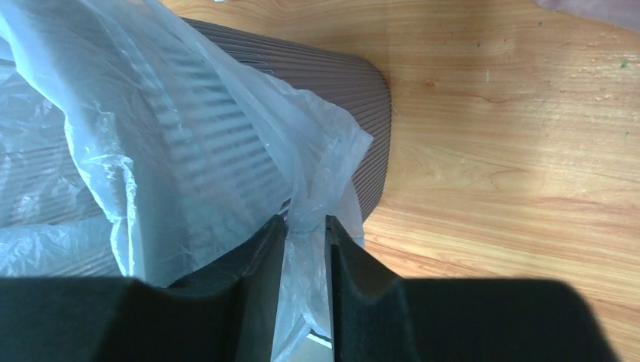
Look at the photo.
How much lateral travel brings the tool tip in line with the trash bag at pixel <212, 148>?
left 3.2 cm
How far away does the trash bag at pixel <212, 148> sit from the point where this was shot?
11.7 cm
